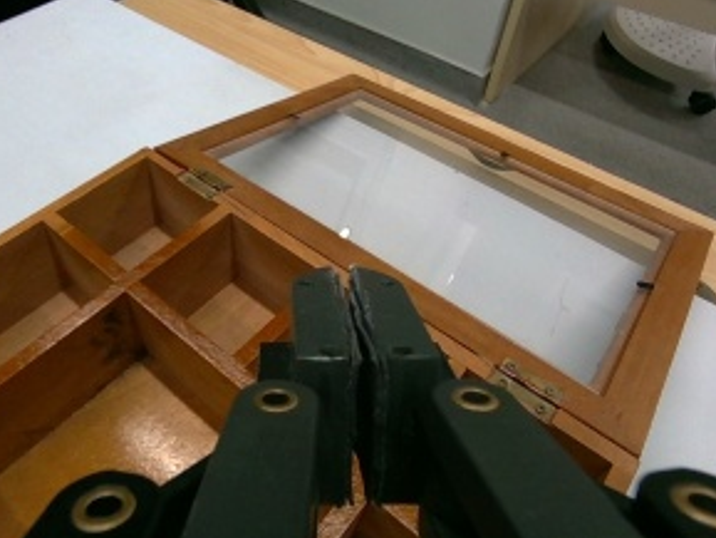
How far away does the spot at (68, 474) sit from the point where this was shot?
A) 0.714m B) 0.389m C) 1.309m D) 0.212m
D
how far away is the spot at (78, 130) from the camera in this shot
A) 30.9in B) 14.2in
B
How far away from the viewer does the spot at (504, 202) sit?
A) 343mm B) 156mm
A
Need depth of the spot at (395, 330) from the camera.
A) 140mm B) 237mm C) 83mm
C
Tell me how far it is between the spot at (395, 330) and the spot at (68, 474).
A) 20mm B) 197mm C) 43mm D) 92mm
B
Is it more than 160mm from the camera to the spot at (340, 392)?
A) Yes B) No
B
